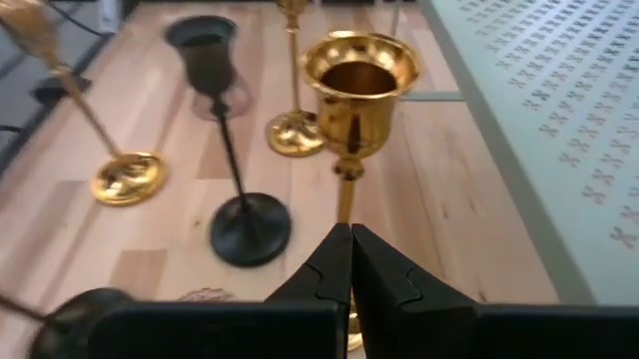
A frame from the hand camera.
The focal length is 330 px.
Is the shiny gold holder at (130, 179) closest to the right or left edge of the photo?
left
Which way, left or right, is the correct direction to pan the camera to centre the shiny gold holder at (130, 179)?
left
